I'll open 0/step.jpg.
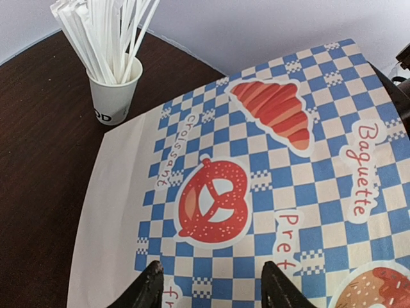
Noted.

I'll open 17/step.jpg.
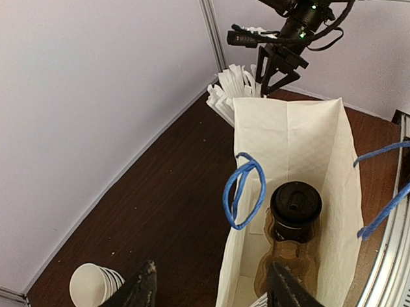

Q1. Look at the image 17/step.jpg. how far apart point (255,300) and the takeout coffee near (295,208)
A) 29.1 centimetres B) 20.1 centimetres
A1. B) 20.1 centimetres

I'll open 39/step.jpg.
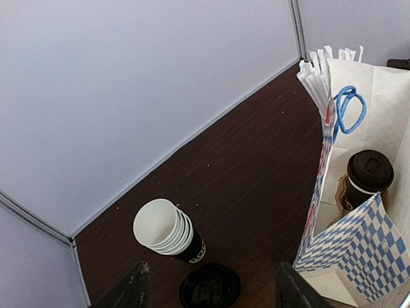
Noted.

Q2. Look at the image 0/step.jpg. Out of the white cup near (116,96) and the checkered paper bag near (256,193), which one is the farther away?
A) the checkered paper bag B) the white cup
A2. B) the white cup

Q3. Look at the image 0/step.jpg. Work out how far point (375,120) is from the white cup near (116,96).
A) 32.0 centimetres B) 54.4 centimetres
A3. A) 32.0 centimetres

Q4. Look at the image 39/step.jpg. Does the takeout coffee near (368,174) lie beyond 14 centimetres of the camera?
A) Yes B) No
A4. A) Yes

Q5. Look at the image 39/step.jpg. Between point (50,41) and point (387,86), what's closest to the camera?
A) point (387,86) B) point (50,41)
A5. A) point (387,86)

